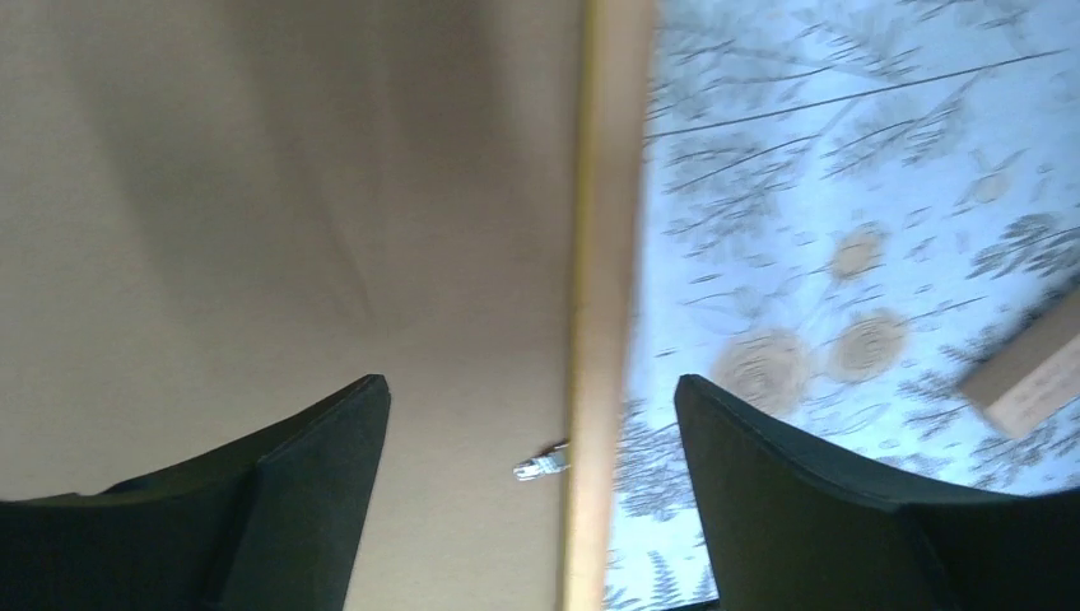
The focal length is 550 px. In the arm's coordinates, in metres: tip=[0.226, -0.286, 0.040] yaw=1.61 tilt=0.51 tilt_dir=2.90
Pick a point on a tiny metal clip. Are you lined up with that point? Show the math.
Tiny metal clip: pixel (541, 469)
Spot straight below the gripper: (521, 336)
Gap right in the image ≈ 0.007 m
Gap up in the image ≈ -0.053 m
Image right, in the arm's axes = (cos(yaw), sin(yaw)) = (cos(1.61), sin(1.61)) = (-0.039, 0.999)
Image up, in the arm's axes = (-sin(yaw), cos(yaw)) = (-0.999, -0.039)
Move = gap right · image right + gap up · image up = 0.007 · (-0.039, 0.999) + (-0.053) · (-0.999, -0.039) = (0.053, 0.009) m
Goal = tip + move = (0.226, -0.286) + (0.053, 0.009) = (0.279, -0.277) m
Distance to move = √(0.053² + 0.009²) = 0.054 m
Lined up (within 0.02 m)? 0.054 ≥ 0.02, so no
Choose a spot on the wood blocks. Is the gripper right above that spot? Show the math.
Wood blocks: pixel (1025, 374)
Spot straight below the gripper: (521, 336)
Gap right in the image ≈ 0.179 m
Gap up in the image ≈ -0.020 m
Image right, in the arm's axes = (cos(yaw), sin(yaw)) = (cos(1.61), sin(1.61)) = (-0.039, 0.999)
Image up, in the arm's axes = (-sin(yaw), cos(yaw)) = (-0.999, -0.039)
Move = gap right · image right + gap up · image up = 0.179 · (-0.039, 0.999) + (-0.020) · (-0.999, -0.039) = (0.013, 0.180) m
Goal = tip + move = (0.226, -0.286) + (0.013, 0.180) = (0.239, -0.106) m
Distance to move = √(0.013² + 0.180²) = 0.180 m
Lined up (within 0.02 m)? 0.180 ≥ 0.02, so no
